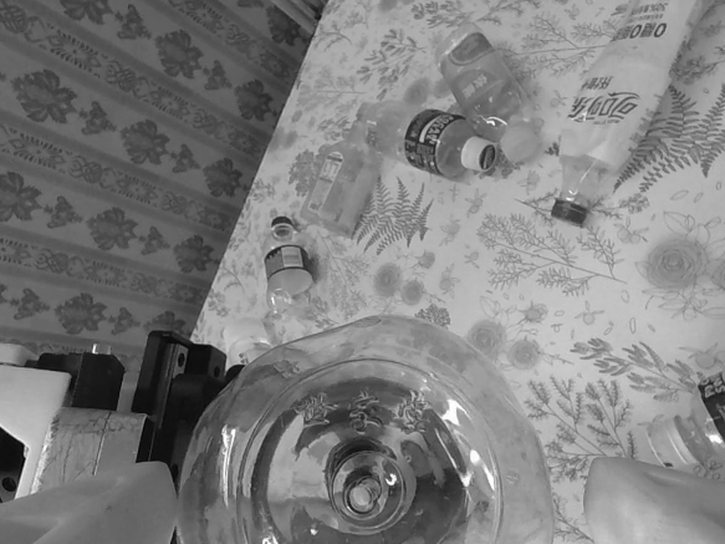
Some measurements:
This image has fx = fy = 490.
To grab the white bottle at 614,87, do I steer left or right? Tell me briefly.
Right, judging by the image.
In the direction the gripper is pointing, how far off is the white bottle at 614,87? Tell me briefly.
0.357 metres more.
